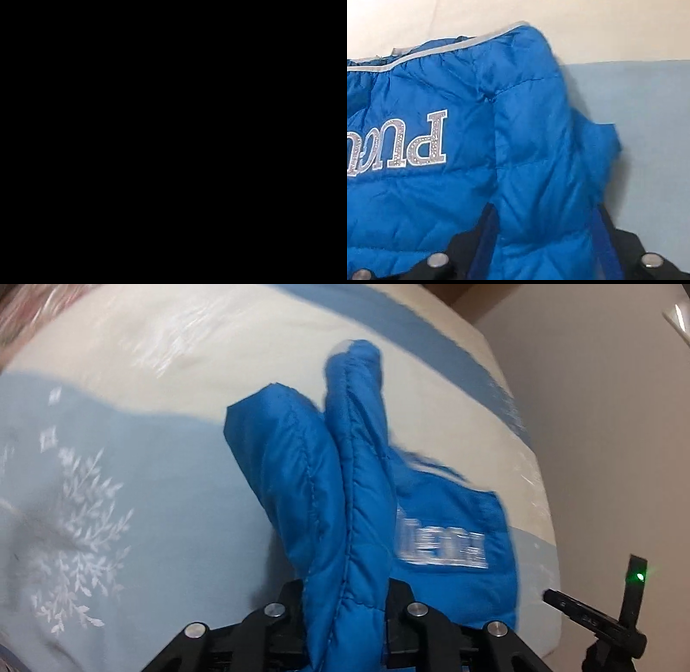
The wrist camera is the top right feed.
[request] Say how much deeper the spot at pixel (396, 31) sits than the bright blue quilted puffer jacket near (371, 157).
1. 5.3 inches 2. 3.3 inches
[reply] 1
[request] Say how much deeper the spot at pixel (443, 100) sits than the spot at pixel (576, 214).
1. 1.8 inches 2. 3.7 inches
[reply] 1
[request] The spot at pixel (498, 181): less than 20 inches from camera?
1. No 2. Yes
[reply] 2
